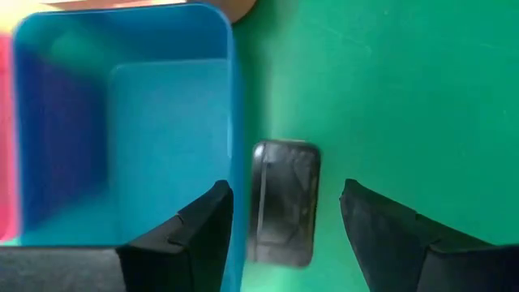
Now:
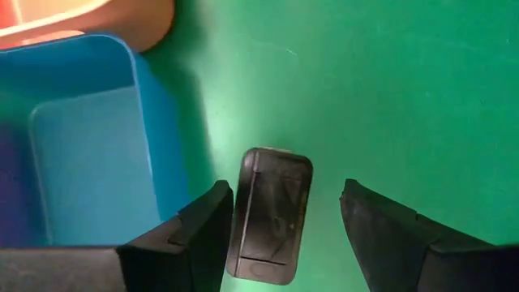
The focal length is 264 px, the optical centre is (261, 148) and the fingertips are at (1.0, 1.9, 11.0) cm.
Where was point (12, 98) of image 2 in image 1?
[101, 55]
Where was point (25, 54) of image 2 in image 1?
[124, 15]
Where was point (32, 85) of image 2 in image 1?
[122, 45]
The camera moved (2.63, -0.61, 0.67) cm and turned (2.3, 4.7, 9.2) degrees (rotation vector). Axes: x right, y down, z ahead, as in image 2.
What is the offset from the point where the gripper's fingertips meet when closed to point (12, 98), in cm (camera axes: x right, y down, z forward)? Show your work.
Match in image 1: (101, 55)
Lens distortion: small
Without the rotation = (101, 55) rotated by (-2.3, -4.7, -9.2) degrees = (59, 91)
Parallax in x = 59 - 12 = 47 px
Pixels from centre = 59 - 261 = -202 px
Depth = (focal length * move right - pixels from centre * move ahead) / parallax = (264 * 2.63 - (-202) * 0.67) / 47 = (694.32 - (-135.34)) / 47 = 829.66 / 47 = 17.7 cm
Right of the camera ~ -17.0 cm
Down from the camera ~ -3.4 cm
From the fingertips = (right, down, depth) - fingertips = (-17.0, -3.4, 17.7) - (1.0, 1.9, 11.0) = (-18.0, -5.3, 6.7) cm
Between the fingers? no
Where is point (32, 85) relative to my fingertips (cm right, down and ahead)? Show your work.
Match in image 1: (122, 45)
Lens distortion: small
Without the rotation = (122, 45) rotated by (-2.3, -4.7, -9.2) degrees = (80, 78)
Parallax in x = 80 - 32 = 48 px
Pixels from centre = 80 - 261 = -181 px
Depth = (focal length * move right - pixels from centre * move ahead) / parallax = (264 * 2.63 - (-181) * 0.67) / 48 = (694.32 - (-121.27)) / 48 = 815.59 / 48 = 17.0 cm
Right of the camera ~ -15.0 cm
Down from the camera ~ -4.1 cm
From the fingertips = (right, down, depth) - fingertips = (-15.0, -4.1, 17.0) - (1.0, 1.9, 11.0) = (-16.0, -6.0, 6.0) cm
Between the fingers? no
